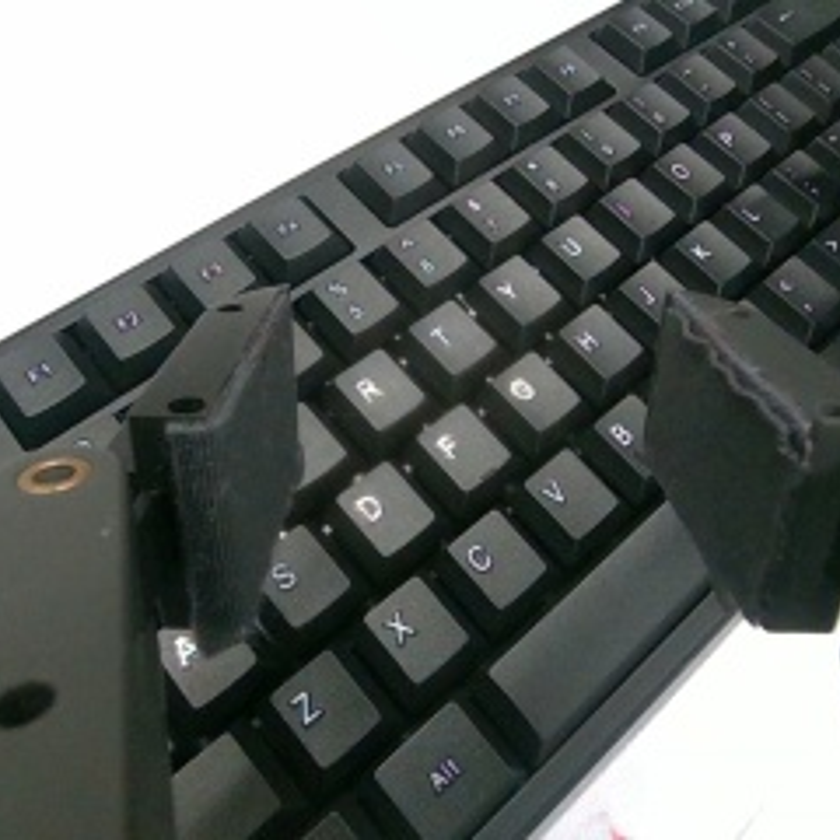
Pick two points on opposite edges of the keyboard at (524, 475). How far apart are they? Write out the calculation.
Actual span ≈ 13.0 cm
Endpoints: (345, 153), (650, 701)
Span in pixels = √((650 - 345)² + (701 - 153)²) = 627 px
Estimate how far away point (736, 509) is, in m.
0.092
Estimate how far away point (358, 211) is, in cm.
16.7
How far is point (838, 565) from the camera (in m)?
0.082
